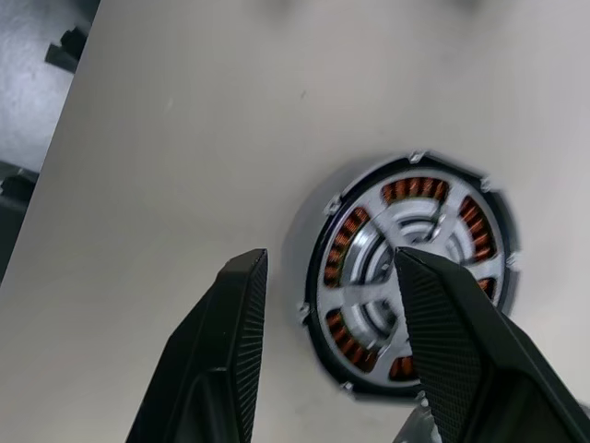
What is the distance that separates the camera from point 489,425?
0.06 metres

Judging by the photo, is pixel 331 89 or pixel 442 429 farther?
pixel 331 89

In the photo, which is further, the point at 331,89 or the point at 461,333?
the point at 331,89

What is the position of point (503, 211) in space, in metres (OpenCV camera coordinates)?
(0.083, -0.005, 0.141)

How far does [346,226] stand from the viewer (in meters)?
0.13

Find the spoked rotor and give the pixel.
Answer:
(387, 268)

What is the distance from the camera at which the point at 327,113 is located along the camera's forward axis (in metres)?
0.15

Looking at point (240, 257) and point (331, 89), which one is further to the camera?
point (331, 89)

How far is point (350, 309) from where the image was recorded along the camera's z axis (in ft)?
0.44

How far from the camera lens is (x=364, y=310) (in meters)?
0.14

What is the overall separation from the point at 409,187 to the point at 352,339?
0.06 metres

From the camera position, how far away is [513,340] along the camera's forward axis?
0.205 feet

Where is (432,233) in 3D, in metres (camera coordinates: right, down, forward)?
(0.053, 0.003, 0.136)

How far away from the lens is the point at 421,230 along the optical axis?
0.14 m

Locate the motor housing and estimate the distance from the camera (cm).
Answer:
[369, 295], 13.5 cm

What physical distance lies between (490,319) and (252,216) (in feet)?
0.31

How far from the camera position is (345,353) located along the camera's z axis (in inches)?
5.25

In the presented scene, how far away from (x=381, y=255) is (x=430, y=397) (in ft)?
0.20
